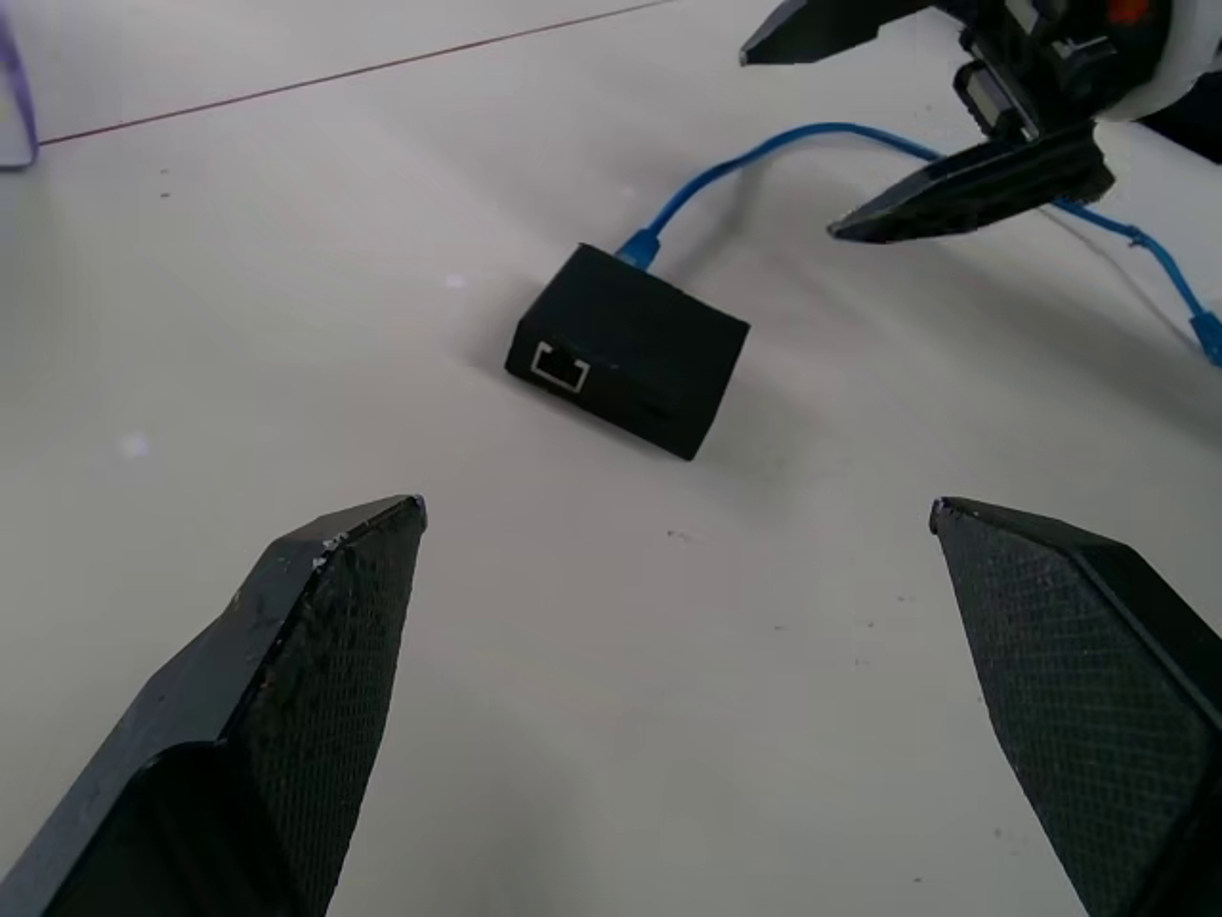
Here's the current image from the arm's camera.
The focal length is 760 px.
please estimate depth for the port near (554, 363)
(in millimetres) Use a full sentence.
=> Along the camera's viewing axis, the port near (554, 363) is 192 mm out.
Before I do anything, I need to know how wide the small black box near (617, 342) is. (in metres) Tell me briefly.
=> The small black box near (617, 342) measures 0.053 m across.
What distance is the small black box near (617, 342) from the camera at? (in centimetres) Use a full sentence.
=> The range from the camera to the small black box near (617, 342) is 19.4 cm.
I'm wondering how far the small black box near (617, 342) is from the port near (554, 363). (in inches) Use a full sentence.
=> The straight-line distance between the port near (554, 363) and the small black box near (617, 342) is 0.7 in.
